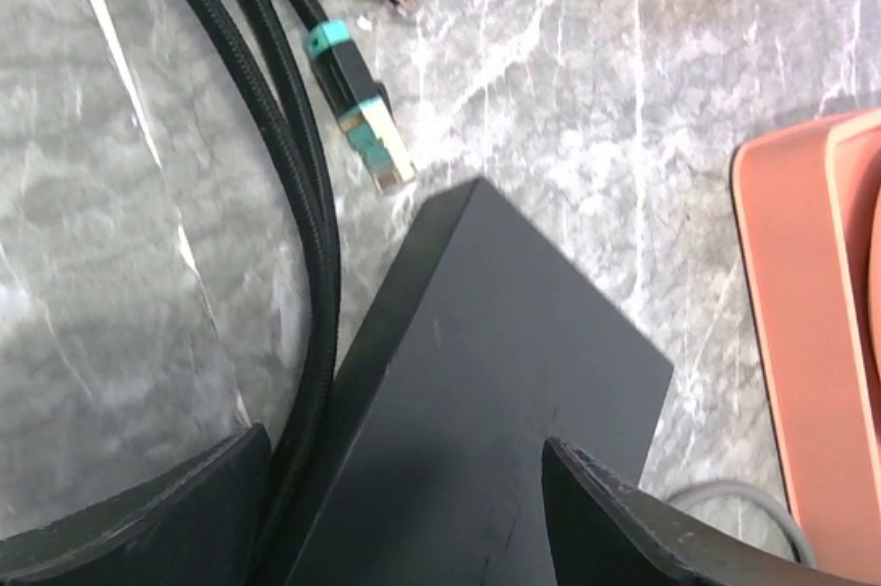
In this image, the depth of the connector seen at (357, 99) is roughly 6 in.
